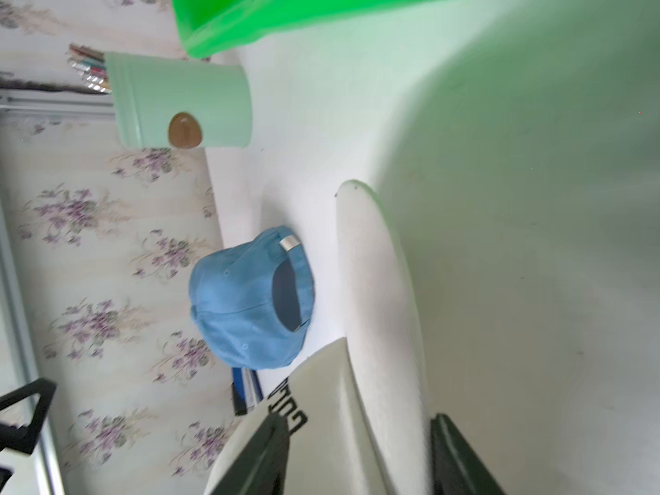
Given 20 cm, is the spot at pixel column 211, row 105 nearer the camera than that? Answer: No
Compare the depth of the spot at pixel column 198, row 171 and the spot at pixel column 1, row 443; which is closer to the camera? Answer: spot at pixel column 1, row 443
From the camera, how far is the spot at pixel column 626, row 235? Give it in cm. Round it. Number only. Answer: 11
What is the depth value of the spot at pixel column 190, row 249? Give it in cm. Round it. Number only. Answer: 80
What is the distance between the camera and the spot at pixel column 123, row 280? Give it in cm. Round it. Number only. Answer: 73
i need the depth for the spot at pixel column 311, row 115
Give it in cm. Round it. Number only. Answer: 30
